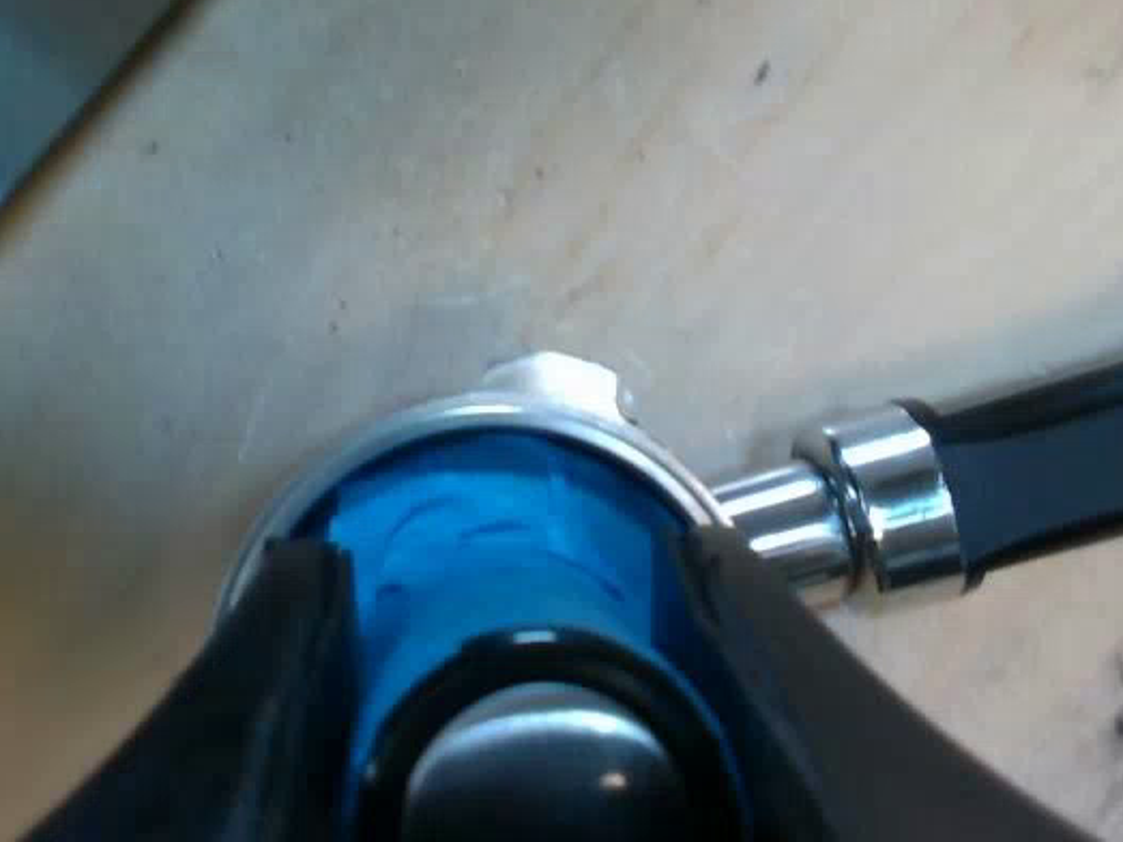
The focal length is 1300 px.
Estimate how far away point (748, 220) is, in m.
0.18
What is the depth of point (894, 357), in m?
0.18
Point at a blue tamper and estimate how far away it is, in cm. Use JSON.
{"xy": [445, 542], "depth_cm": 12.9}
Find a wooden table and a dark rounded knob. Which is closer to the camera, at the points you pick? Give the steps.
Wooden table: pixel (617, 136), depth ≈ 17.7 cm
Dark rounded knob: pixel (531, 765), depth ≈ 8.3 cm
Depths: 8.3 < 17.7
Closer to the camera: dark rounded knob
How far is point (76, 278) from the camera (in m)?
0.17
